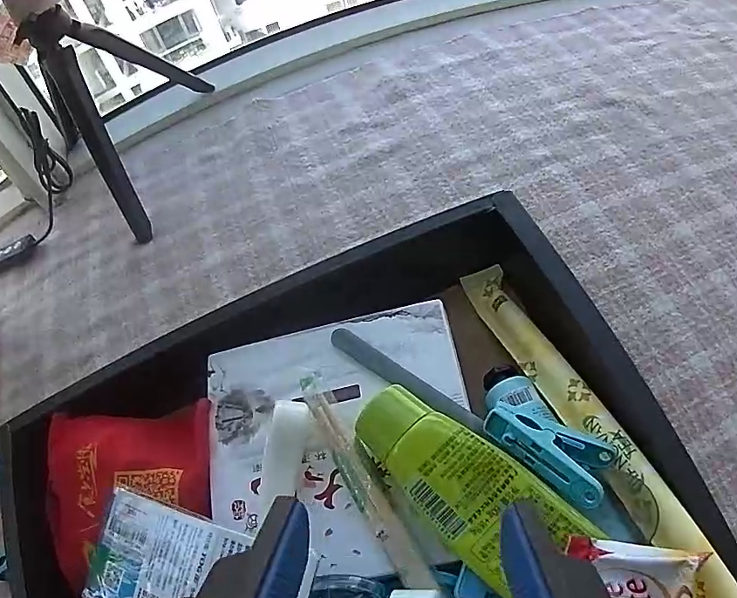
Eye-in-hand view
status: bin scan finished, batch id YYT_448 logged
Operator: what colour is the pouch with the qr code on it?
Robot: the pouch is red with gold printing.
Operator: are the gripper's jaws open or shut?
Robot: open
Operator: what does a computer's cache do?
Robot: it keeps recently or often used data close at hand so it can be reached faster.
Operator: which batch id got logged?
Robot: the logged batch id is YYT_448.
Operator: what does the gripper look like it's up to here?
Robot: it seems to be reaching into a box of mixed items, probably to pick something up or sort them.
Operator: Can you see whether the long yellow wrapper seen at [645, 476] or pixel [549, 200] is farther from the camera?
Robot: pixel [549, 200]
